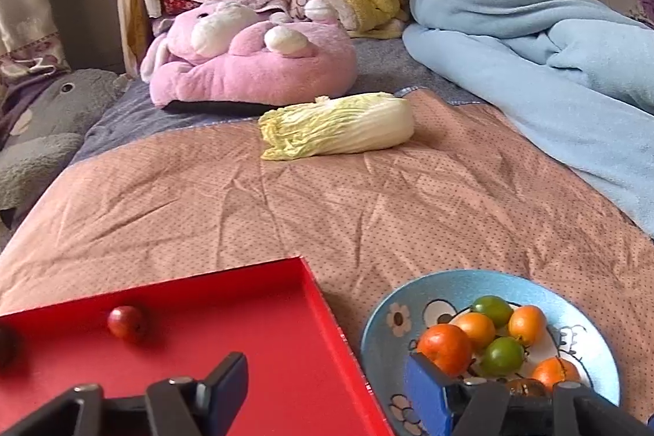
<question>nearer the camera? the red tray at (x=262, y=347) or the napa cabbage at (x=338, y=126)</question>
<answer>The red tray.</answer>
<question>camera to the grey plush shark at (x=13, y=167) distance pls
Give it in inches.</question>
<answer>Around 29.4 inches.</answer>
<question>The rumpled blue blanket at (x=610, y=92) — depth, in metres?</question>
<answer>Around 0.526 metres.</answer>
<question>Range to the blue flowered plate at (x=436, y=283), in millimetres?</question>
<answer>Around 366 millimetres.</answer>
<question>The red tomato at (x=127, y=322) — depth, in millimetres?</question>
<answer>Around 316 millimetres.</answer>
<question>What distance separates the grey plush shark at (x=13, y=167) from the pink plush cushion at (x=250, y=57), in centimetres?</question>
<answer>Around 59.0 centimetres.</answer>
